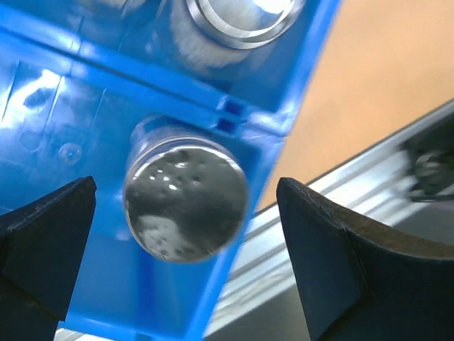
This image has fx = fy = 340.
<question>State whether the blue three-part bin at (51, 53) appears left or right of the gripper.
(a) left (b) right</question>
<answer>(a) left</answer>
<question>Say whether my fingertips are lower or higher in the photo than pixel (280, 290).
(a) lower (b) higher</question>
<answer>(b) higher</answer>
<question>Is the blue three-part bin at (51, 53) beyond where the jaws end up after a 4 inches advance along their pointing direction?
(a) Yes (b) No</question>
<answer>(b) No</answer>
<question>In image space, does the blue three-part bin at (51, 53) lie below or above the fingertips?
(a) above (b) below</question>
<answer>(a) above</answer>
